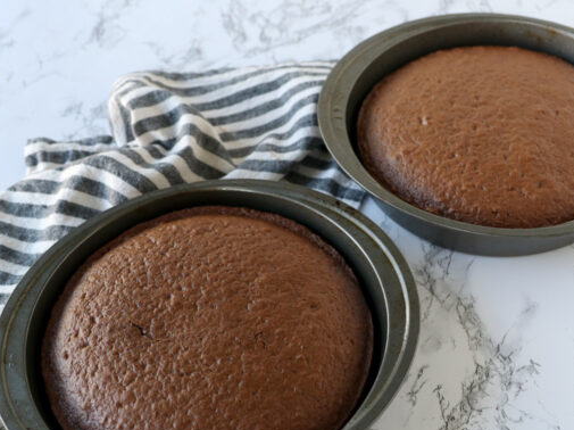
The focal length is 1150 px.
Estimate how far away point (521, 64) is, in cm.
94.4
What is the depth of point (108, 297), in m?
0.771
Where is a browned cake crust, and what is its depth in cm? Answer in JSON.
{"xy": [208, 349], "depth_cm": 73.8}
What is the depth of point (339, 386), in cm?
74.7
